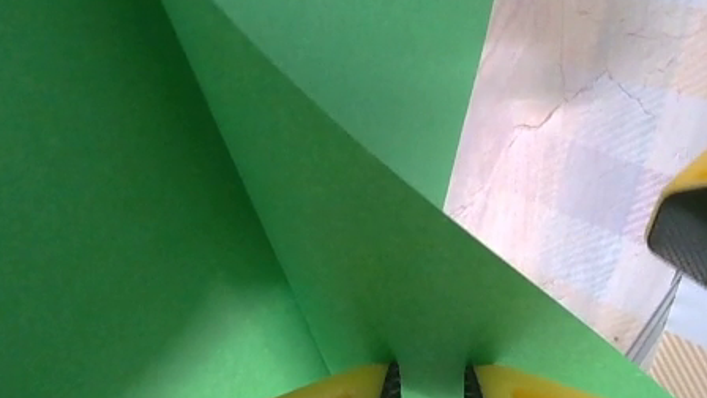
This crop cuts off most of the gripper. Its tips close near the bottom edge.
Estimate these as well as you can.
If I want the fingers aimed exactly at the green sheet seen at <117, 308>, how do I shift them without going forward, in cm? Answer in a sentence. Lining the jaws up with the green sheet seen at <117, 308> requires a translation of 4.1 centimeters to the left and 2.0 centimeters up.
